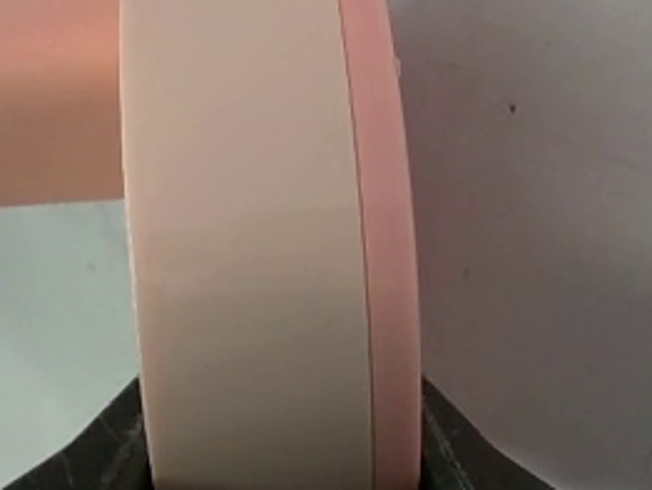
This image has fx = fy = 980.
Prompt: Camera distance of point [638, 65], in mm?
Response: Approximately 145 mm.

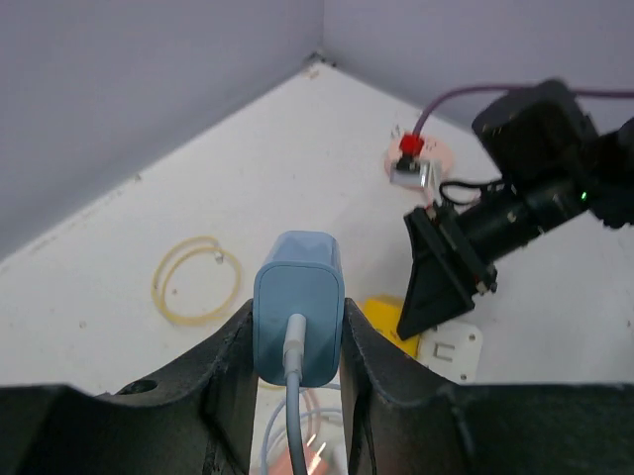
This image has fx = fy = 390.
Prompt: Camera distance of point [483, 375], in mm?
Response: Approximately 429 mm.

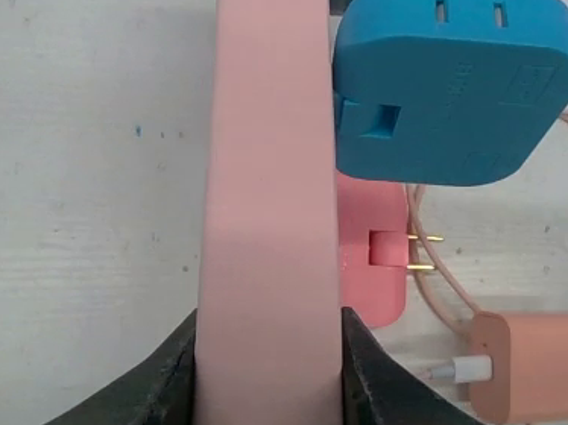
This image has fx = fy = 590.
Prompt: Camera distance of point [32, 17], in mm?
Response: Approximately 264 mm.

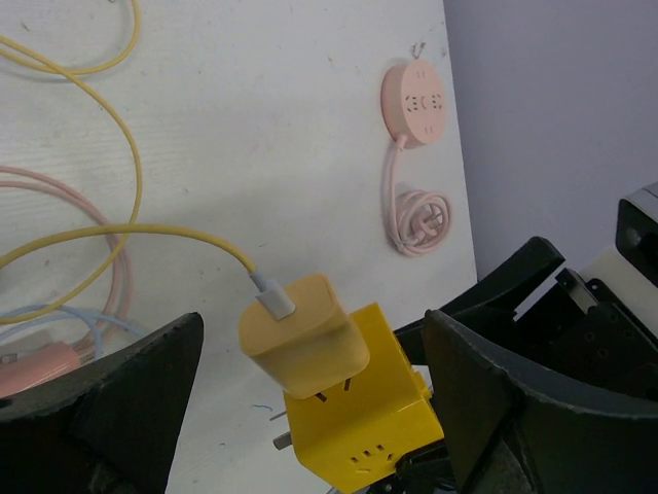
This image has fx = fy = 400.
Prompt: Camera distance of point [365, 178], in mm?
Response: Approximately 452 mm.

